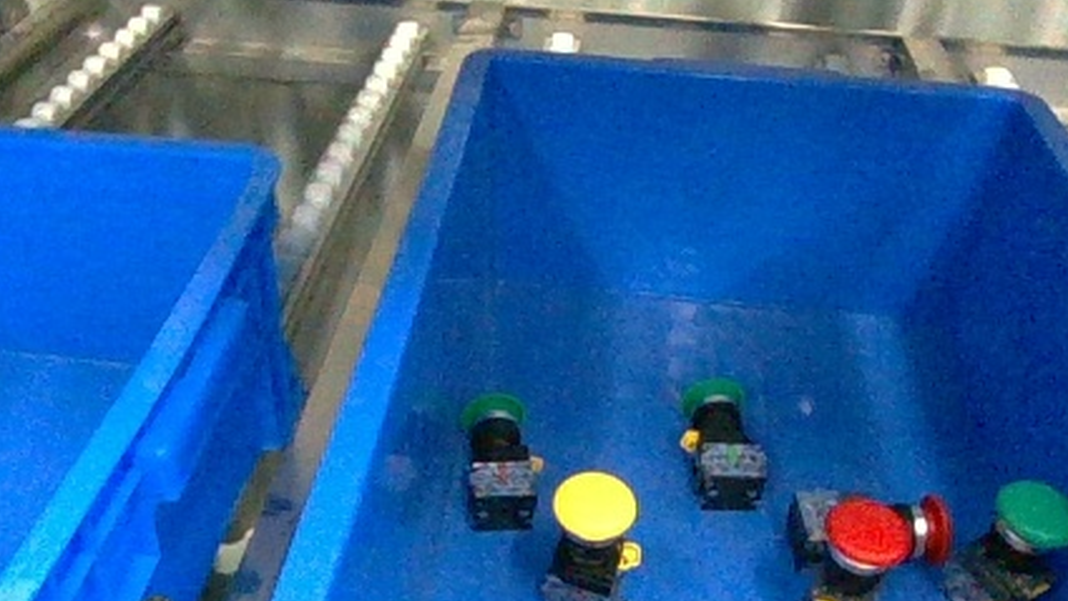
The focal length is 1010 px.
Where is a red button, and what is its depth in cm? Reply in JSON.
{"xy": [870, 534], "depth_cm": 49.3}
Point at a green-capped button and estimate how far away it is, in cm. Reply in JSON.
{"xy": [1036, 511], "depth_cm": 47.6}
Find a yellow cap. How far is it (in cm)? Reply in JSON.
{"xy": [596, 504], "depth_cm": 49.7}
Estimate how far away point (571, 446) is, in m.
0.62
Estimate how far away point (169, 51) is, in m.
1.00
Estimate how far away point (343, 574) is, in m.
0.34
